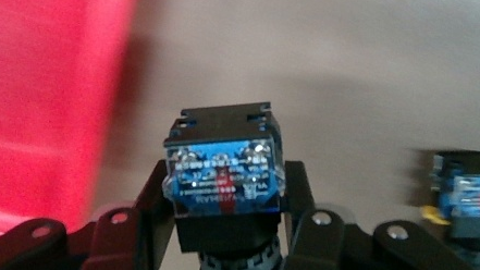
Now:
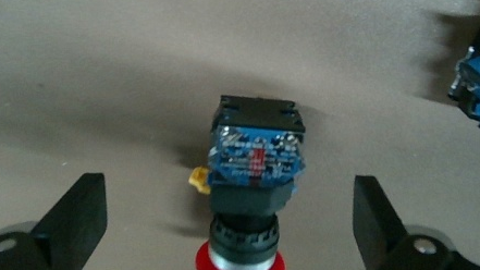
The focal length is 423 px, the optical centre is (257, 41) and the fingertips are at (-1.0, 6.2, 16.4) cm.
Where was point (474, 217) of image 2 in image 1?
out of view
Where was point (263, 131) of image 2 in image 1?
out of view
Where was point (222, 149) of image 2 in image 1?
[461, 193]
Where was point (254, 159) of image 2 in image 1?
out of view
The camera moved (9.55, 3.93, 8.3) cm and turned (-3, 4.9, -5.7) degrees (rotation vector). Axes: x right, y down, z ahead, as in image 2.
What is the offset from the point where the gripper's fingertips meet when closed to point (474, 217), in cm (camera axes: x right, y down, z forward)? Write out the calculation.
Match in image 1: out of view, so can't triangulate
Depth by eye ≈ 20.4 cm
Right of the camera ≈ 10.6 cm
Down from the camera ≈ 8.6 cm
Offset = (right, down, depth) − fingertips = (10.6, 8.6, 20.4) − (-1.0, 6.2, 16.4) = (11.6, 2.4, 4.0) cm
Between the fingers? no
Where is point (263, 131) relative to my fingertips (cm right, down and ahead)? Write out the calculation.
Match in image 1: out of view, so can't triangulate
Depth by eye ≈ 15.5 cm
Right of the camera = (x − centre x) × depth / focal length = (263 − 257) × 15.5 / 423 = 0.2 cm
Down from the camera = (y − centre y) × depth / focal length = (131 − 41) × 15.5 / 423 = 3.3 cm
Offset = (right, down, depth) − fingertips = (0.2, 3.3, 15.5) − (-1.0, 6.2, 16.4) = (1.2, -2.9, -0.9) cm
Between the fingers? no
